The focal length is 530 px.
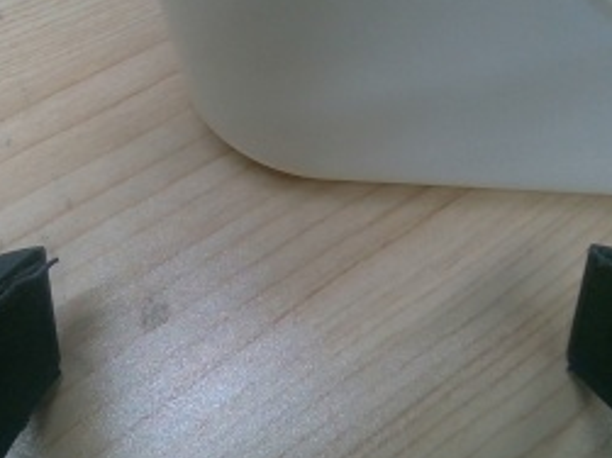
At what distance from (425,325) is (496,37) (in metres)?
0.05

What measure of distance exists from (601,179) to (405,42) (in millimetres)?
58

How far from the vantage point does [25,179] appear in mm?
111

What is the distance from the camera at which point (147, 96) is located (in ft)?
0.40

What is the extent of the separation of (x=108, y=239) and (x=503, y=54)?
0.261ft

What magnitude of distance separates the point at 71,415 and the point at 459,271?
7.9 cm

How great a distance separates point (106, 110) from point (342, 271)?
6.6cm

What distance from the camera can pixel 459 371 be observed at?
0.330ft

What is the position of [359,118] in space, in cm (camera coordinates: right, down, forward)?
(0.9, -2.0, 9.6)

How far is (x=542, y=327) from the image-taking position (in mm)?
106

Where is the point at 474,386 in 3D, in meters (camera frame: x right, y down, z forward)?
(0.030, 0.029, 0.099)

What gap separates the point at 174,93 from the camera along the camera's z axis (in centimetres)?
12.4

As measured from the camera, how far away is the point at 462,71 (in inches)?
3.38

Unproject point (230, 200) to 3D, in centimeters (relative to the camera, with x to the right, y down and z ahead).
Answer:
(-1.6, -0.6, 11.3)

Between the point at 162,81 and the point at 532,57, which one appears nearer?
the point at 532,57

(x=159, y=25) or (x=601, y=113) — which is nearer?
(x=601, y=113)

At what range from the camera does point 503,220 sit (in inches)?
4.55

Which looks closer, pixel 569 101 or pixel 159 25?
pixel 569 101

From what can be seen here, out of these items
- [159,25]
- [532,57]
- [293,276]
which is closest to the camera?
[532,57]

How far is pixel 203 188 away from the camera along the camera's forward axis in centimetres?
11.3

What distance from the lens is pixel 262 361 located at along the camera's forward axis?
3.88 inches

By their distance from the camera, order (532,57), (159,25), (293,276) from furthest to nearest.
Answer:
(159,25)
(293,276)
(532,57)
